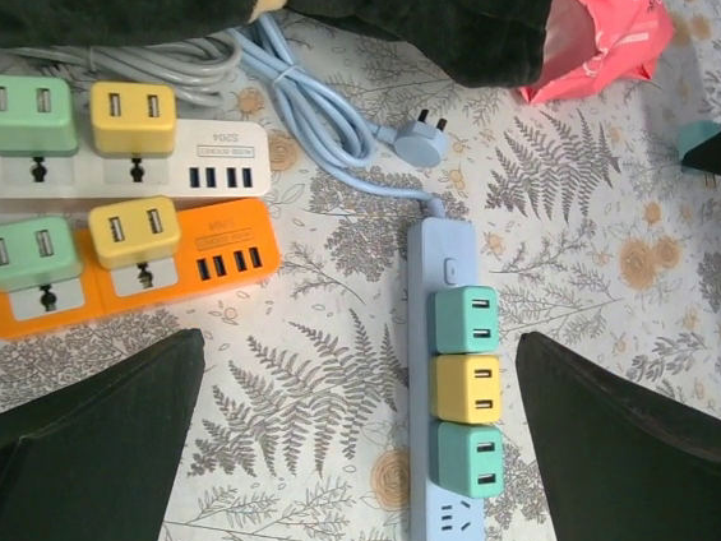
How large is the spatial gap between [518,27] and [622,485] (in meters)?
0.326

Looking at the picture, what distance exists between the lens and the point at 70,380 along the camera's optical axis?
1.026ft

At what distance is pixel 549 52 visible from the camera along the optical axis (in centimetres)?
44.9

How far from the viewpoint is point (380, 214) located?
400 mm

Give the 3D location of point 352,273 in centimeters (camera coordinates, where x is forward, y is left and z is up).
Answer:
(38.5, 0.5, -0.2)

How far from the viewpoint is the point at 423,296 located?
14.65 inches

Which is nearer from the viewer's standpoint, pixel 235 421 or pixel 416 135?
pixel 235 421

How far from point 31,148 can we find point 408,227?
0.773 ft

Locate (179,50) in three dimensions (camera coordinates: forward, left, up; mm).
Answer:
(347, 115, 139)

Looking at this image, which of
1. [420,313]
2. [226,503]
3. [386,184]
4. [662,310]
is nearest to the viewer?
[226,503]

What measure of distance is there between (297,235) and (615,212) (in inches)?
11.59

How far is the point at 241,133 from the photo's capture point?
33.9 centimetres

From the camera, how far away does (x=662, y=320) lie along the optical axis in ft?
1.597

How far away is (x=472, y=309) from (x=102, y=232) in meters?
0.206

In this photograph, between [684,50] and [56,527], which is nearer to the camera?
[56,527]

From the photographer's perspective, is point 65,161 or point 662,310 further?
point 662,310

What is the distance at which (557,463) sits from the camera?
117 mm

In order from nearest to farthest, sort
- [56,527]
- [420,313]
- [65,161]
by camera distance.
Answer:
[56,527]
[65,161]
[420,313]

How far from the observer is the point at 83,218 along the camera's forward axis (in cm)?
32.1

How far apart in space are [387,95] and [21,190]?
254 millimetres

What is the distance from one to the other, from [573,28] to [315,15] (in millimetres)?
204

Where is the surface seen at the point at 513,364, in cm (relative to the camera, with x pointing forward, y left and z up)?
(42.2, -11.9, -7.3)

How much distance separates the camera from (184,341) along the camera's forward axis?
137mm
